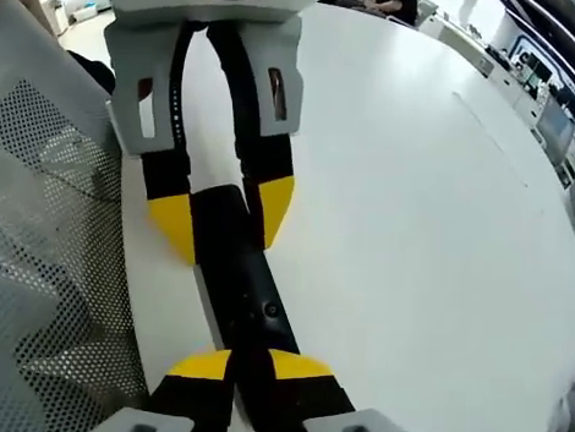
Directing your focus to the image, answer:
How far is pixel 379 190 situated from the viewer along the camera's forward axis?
0.209 m

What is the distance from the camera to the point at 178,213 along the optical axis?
113 mm

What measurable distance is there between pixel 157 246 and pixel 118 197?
60 millimetres

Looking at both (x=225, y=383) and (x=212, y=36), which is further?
(x=212, y=36)

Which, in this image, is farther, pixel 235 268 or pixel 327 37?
pixel 327 37

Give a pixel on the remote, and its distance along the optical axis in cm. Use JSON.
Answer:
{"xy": [240, 296], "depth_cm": 12.8}

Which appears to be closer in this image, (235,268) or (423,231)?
(235,268)

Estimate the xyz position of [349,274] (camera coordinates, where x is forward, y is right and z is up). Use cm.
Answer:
(16.5, 4.2, -3.8)

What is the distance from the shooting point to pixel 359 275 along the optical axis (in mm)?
166

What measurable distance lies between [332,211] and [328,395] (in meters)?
0.137

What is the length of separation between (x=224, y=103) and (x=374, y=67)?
269 mm

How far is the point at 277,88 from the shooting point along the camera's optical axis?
11.0 centimetres

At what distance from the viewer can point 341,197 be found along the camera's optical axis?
0.195 m

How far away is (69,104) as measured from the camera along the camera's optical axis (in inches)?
5.47

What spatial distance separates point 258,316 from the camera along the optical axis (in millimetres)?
124

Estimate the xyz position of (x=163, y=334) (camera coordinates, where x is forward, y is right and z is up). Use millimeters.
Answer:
(122, -69, -67)

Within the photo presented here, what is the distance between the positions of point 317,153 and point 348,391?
0.179m

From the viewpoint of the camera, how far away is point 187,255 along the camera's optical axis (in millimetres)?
130
